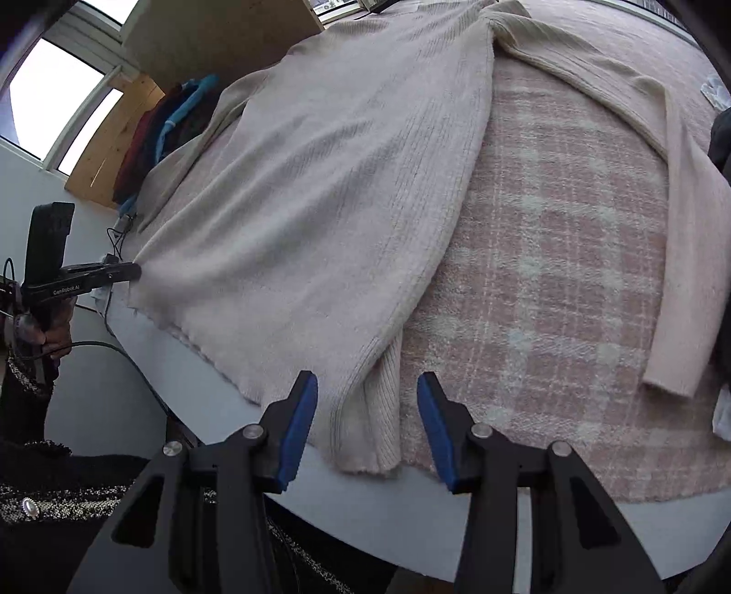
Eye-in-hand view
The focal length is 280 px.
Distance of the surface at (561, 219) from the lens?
Its depth is about 11.4 centimeters.

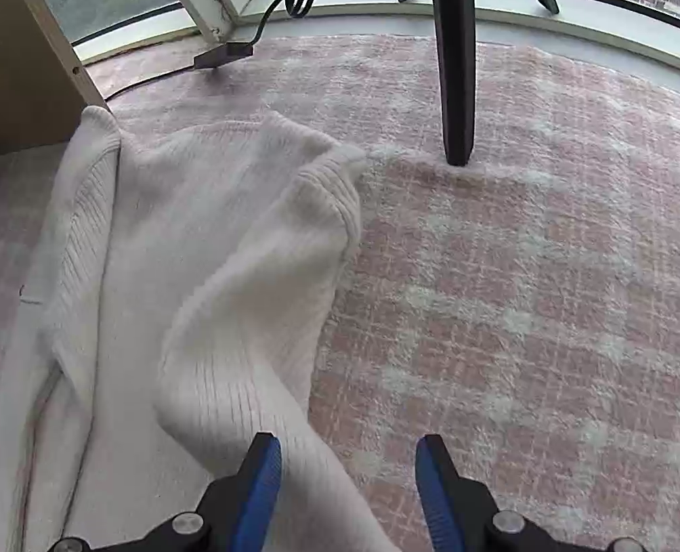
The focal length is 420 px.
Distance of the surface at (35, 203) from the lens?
Its depth is about 32.6 centimeters.

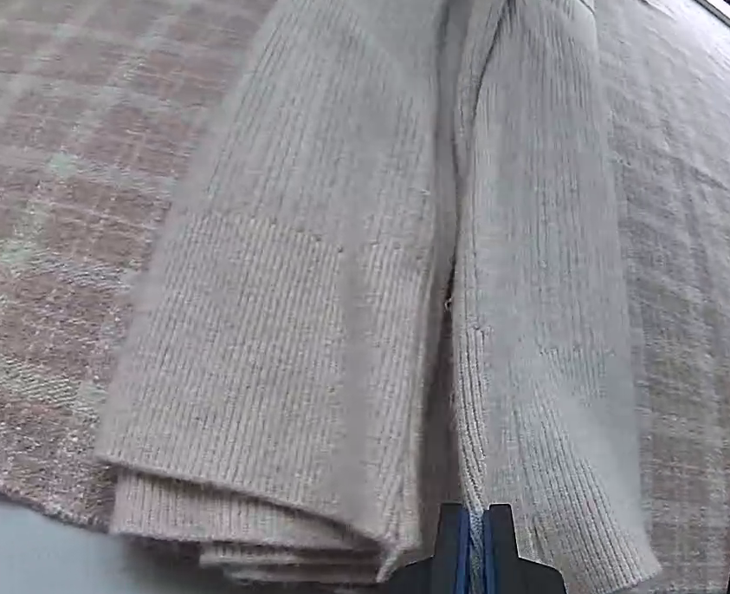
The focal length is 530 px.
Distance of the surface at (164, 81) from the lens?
Its depth is about 22.3 centimeters.

